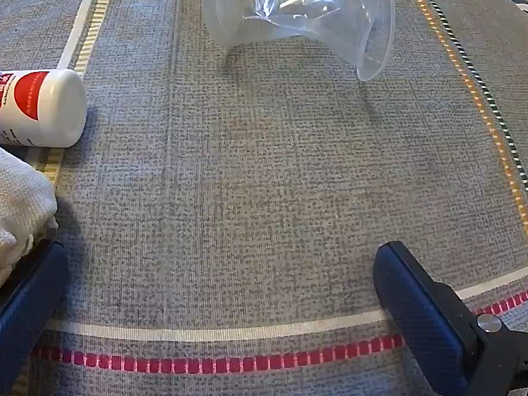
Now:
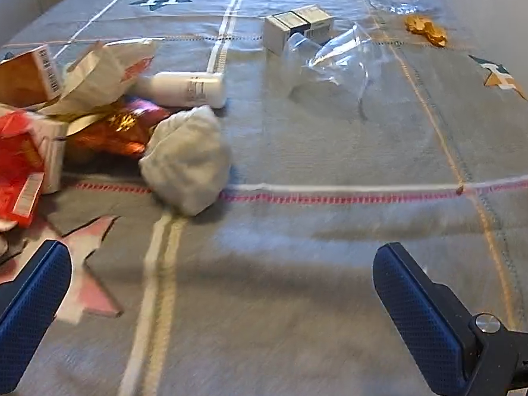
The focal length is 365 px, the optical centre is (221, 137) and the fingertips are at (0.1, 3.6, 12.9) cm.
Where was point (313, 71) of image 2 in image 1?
[268, 22]
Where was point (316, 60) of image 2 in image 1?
[282, 0]
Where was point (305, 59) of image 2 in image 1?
out of view
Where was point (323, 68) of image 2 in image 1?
[289, 11]
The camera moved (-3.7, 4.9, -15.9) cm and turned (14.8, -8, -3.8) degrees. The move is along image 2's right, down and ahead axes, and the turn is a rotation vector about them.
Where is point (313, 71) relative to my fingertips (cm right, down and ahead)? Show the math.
Match in image 1: (268, 22)
Lens distortion: small
Corrected for the turn = (268, 22) rotated by (-14.8, 8, 3.8) degrees = (322, 123)
Shift in y = 123 - 71 = 52 px
Pixels from centre = 123 - 137 = -14 px
Depth = (focal length × move down - pixels from centre × move ahead) / shift = (365 × 4.9 - (-14) × (-15.9)) / 52 = (1788.5 - 222.6) / 52 = 1565.9 / 52 = 30.1 cm
Right of the camera ≈ 7.8 cm
Down from the camera ≈ -5.7 cm
Offset = (right, down, depth) - fingertips = (7.8, -5.7, 30.1) - (0.1, 3.6, 12.9) = (7.7, -9.3, 17.2) cm
Between the fingers? no
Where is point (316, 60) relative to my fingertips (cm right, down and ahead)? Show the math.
Match in image 1: (282, 0)
Lens distortion: small
Corrected for the turn = (282, 0) rotated by (-14.8, 8, 3.8) degrees = (337, 103)
Shift in y = 103 - 60 = 43 px
Pixels from centre = 103 - 137 = -34 px
Depth = (focal length × move down - pixels from centre × move ahead) / shift = (365 × 4.9 - (-34) × (-15.9)) / 43 = (1788.5 - 540.6) / 43 = 1247.9 / 43 = 29.0 cm
Right of the camera ≈ 7.9 cm
Down from the camera ≈ -6.3 cm
Offset = (right, down, depth) - fingertips = (7.9, -6.3, 29.0) - (0.1, 3.6, 12.9) = (7.8, -9.9, 16.1) cm
Between the fingers? no
